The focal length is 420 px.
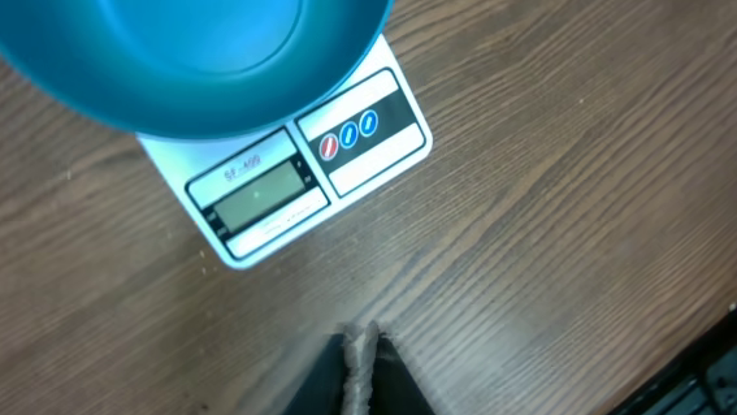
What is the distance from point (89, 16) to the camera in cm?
19.3

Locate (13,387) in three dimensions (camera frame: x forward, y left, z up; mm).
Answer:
(246, 209, -106)

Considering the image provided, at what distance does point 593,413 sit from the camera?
336 millimetres

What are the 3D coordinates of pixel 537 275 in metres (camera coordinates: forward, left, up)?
(0.314, -0.125, -0.050)

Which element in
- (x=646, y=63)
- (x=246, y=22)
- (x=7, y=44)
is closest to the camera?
(x=7, y=44)

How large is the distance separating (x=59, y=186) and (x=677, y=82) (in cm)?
43.6

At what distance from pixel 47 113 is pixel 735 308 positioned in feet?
1.73

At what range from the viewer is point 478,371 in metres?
0.31

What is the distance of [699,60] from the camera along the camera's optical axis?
32.9cm

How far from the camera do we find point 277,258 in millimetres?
272

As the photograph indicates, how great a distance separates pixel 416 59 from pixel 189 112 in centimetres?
15.4

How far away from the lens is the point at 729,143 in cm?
34.2

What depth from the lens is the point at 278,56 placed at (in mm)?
226

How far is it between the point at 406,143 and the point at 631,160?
0.19 metres

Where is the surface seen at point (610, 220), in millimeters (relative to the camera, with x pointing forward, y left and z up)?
(324, -185, -10)

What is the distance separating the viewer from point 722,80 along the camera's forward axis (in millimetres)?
335

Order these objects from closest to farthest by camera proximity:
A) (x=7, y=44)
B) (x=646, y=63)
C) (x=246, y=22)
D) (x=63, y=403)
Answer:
(x=7, y=44) < (x=246, y=22) < (x=63, y=403) < (x=646, y=63)

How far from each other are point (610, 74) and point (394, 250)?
0.682 ft

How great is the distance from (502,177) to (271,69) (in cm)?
17.4

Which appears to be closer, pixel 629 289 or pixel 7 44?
pixel 7 44

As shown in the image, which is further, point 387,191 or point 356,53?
point 387,191

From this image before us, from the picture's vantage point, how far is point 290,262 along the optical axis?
0.27 meters

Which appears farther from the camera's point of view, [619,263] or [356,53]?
[619,263]
